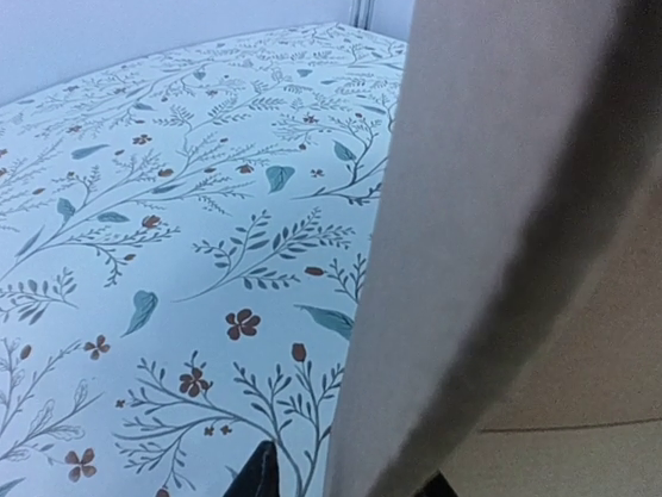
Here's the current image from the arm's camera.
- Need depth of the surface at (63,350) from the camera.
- It's roughly 6.0 inches from the lens.
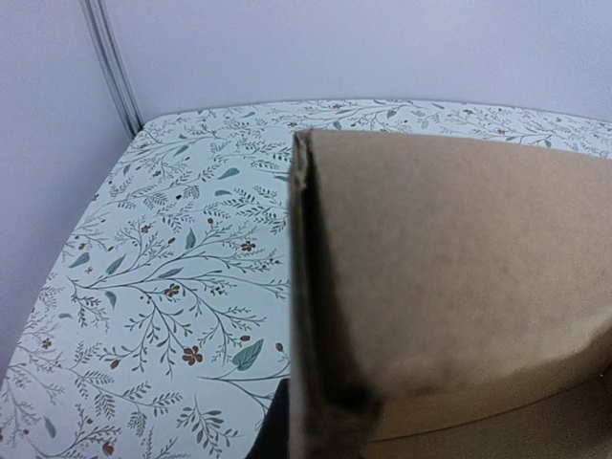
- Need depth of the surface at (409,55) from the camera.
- It's roughly 19.2 inches from the lens.
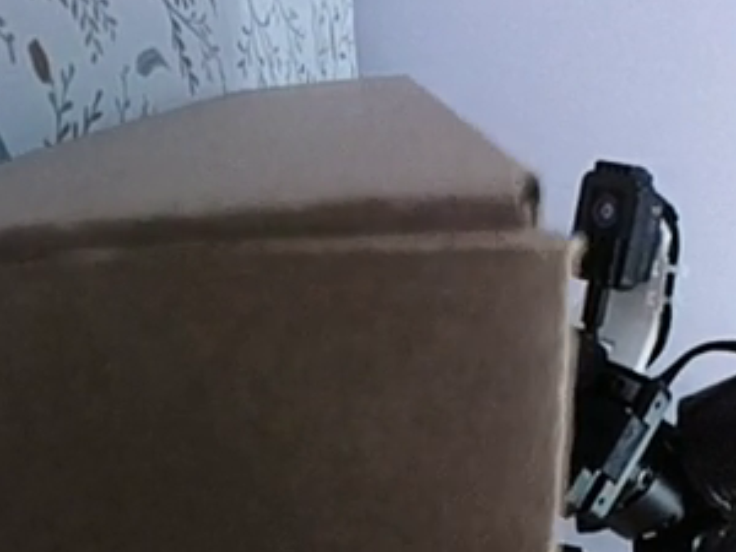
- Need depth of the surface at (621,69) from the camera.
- It's roughly 25.8 inches from the lens.
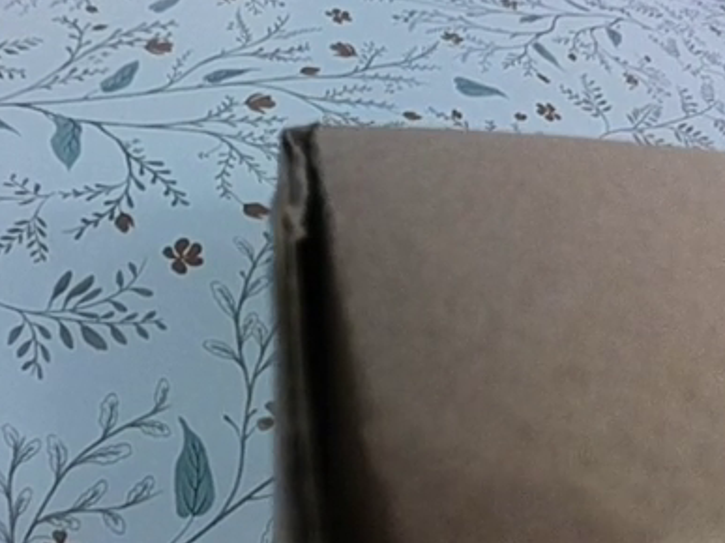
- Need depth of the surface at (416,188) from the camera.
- It's roughly 2.5 inches from the lens.
